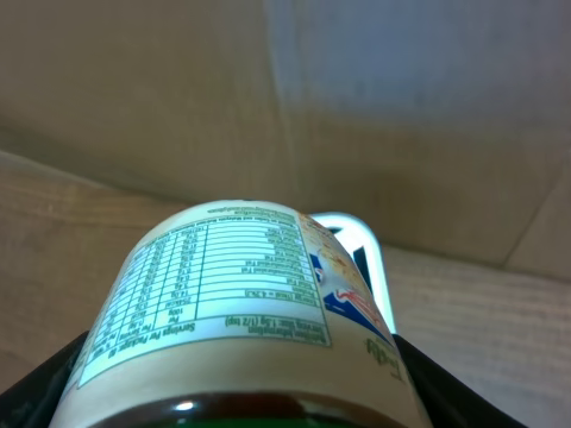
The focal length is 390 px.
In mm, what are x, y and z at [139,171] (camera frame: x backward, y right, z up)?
(-360, -140, 41)

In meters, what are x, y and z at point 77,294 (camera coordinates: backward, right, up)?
(-0.311, -0.176, -0.068)

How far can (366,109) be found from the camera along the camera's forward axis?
0.20 metres

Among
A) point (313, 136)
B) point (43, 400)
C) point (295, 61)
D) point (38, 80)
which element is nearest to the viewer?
point (43, 400)

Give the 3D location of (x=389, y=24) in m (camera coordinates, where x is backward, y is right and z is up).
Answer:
(-0.163, 0.043, 0.079)

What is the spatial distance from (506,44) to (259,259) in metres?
0.14

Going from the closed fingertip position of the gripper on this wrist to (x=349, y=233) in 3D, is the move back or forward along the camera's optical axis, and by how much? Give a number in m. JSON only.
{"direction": "forward", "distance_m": 0.111}

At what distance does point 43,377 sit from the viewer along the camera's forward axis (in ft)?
0.21

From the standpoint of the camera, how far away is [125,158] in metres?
0.35

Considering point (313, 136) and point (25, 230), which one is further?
point (25, 230)

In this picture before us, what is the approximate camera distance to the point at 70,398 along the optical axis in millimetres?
59

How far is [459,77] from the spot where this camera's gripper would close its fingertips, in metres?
0.15

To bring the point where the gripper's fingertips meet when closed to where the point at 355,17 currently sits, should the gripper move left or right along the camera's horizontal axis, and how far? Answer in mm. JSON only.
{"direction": "right", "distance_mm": 38}

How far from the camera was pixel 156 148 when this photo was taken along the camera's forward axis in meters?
0.32

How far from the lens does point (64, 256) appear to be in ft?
1.10

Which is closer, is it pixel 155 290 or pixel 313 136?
pixel 155 290

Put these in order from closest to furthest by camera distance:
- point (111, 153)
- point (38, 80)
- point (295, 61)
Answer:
point (295, 61), point (38, 80), point (111, 153)

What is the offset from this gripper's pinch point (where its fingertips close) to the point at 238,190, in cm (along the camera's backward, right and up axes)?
(-22.4, -3.1, 5.4)

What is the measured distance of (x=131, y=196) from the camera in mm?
368

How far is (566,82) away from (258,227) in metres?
0.15

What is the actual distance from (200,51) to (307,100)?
6.6 centimetres

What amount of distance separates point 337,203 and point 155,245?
0.683 feet

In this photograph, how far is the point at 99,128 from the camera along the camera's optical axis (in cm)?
32.7

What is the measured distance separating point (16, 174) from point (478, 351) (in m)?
0.48

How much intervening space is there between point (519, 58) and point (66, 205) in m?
0.39

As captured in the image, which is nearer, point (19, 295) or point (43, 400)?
point (43, 400)

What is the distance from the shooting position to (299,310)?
68 mm
